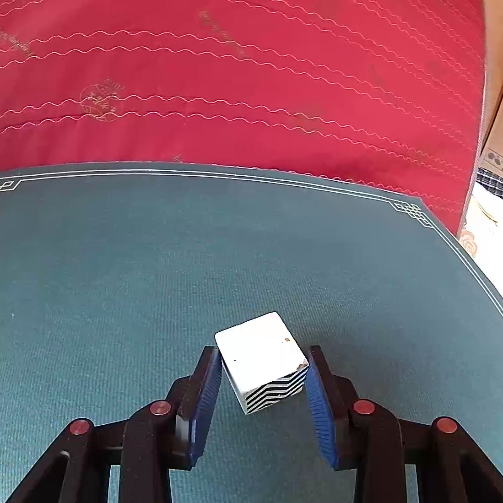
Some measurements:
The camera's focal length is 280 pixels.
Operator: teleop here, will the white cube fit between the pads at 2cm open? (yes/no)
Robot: No.
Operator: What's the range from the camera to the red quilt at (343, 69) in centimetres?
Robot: The red quilt lies at roughly 37.0cm from the camera.
